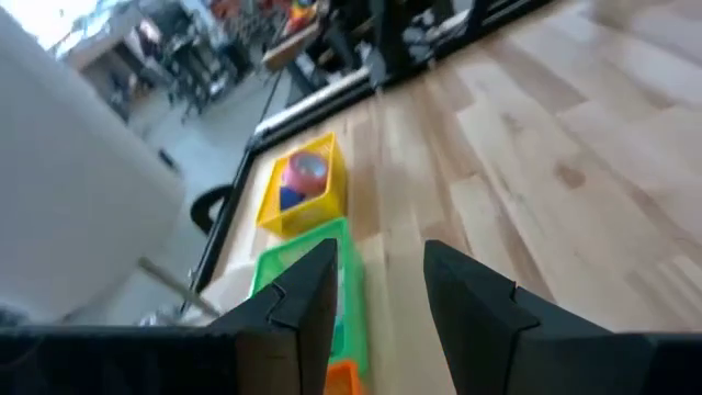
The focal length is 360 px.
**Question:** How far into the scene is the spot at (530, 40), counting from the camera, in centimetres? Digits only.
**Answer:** 56.5

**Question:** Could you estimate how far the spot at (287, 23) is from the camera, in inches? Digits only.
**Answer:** 69.2

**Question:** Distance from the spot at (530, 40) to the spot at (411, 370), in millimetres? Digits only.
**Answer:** 540

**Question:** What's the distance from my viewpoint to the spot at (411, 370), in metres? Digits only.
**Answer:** 0.281

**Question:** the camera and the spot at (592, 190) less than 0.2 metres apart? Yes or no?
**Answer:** no

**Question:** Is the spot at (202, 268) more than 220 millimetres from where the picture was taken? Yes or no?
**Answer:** yes

